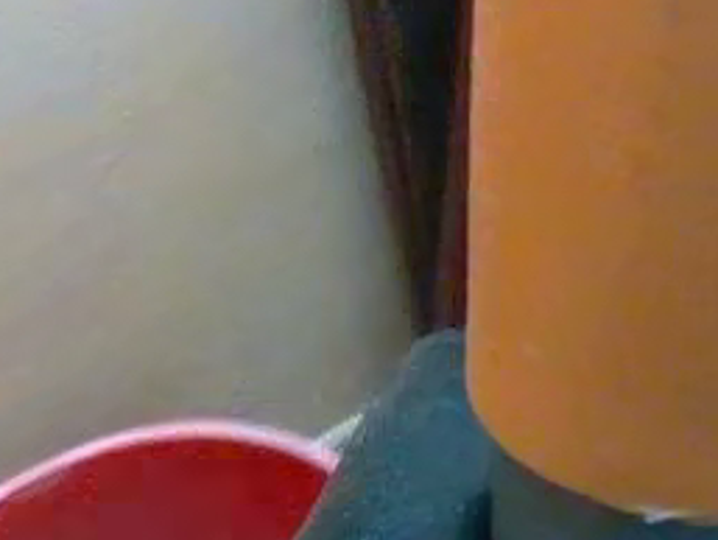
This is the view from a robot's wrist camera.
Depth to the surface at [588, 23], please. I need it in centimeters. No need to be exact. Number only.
5
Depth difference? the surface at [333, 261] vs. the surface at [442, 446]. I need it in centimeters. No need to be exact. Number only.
81
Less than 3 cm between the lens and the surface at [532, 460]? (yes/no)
no
